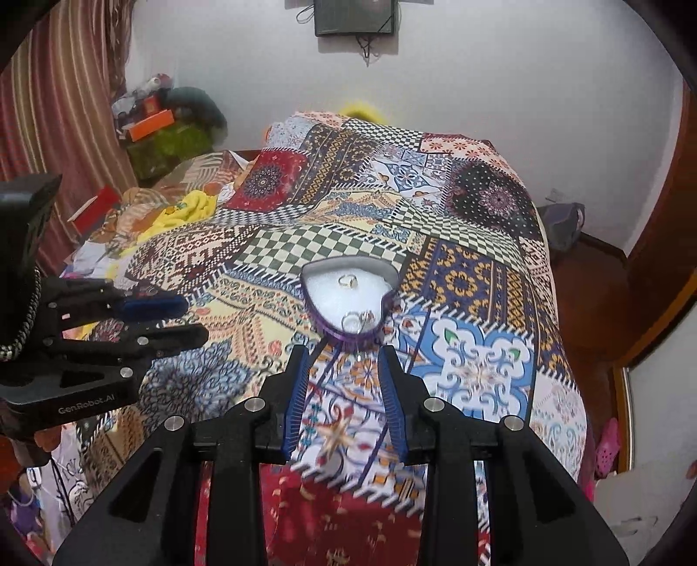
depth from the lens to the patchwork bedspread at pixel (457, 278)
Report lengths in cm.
31.0
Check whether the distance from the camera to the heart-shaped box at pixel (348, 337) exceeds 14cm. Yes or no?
Yes
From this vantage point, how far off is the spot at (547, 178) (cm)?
113.6
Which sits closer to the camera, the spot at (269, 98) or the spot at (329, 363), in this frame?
spot at (329, 363)
